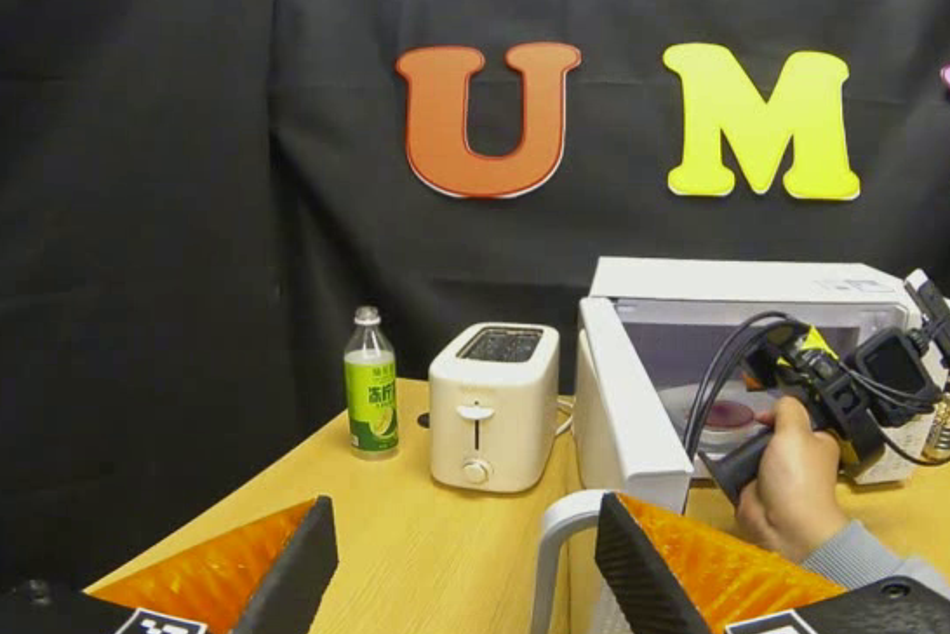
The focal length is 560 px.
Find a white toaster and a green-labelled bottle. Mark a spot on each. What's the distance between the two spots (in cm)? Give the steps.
White toaster: pixel (493, 404), depth ≈ 53.5 cm
Green-labelled bottle: pixel (371, 384), depth ≈ 60.4 cm
Offset in the image plane ≈ 13.6 cm
Depth offset = 60.4 − 53.5 = 6.9 cm
Distance = √(offset in the image plane² + depth offset²) = √(13.6² + 6.9²) = 15.3 cm
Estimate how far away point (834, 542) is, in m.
0.239
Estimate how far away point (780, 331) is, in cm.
37.4
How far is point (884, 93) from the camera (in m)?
0.766
